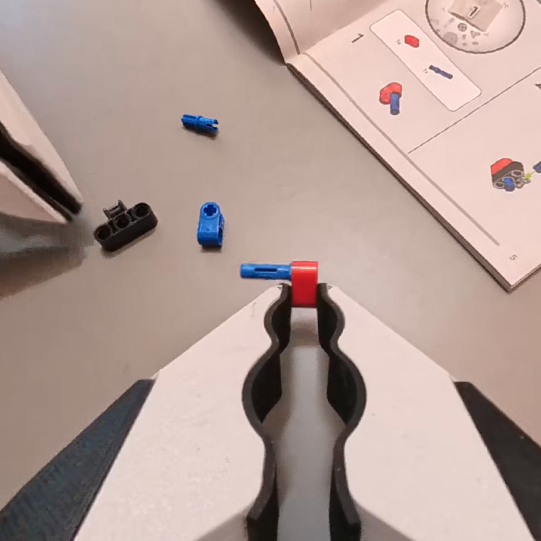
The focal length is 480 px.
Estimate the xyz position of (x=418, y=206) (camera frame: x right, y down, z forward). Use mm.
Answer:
(57, -23, 185)

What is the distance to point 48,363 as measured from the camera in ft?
0.57

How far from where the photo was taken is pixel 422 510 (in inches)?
2.53

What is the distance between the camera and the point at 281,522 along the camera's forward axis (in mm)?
139

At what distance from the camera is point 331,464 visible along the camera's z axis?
0.476ft

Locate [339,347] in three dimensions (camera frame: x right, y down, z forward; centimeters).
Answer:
(1.5, 1.8, 10.2)

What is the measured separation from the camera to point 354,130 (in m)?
0.20

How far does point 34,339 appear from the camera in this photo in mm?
178

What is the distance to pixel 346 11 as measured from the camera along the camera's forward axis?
0.23 meters

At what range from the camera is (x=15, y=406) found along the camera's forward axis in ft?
0.55

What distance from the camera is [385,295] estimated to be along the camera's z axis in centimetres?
16.9
